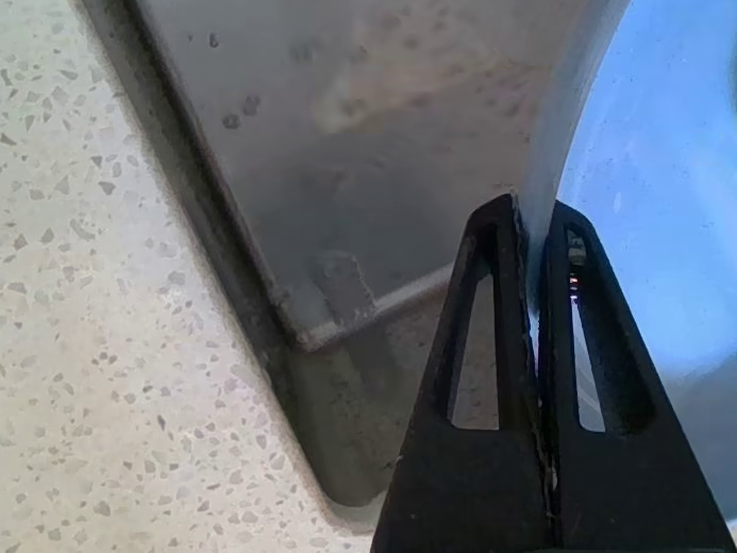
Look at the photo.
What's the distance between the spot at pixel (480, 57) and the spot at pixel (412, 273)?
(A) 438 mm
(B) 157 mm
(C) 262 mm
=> B
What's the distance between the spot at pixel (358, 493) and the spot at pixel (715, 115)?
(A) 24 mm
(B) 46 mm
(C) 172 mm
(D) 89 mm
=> C
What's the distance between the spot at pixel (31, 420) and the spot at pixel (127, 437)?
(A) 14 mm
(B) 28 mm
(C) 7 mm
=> B
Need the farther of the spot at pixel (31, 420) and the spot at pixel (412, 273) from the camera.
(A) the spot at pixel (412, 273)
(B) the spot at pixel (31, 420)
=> A
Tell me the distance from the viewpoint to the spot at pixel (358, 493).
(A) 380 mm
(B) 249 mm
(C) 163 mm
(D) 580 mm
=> B
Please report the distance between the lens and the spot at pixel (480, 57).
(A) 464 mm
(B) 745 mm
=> A
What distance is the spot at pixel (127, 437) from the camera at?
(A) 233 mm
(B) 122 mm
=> A
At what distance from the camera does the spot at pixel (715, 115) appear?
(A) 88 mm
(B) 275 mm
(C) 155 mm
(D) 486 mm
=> C
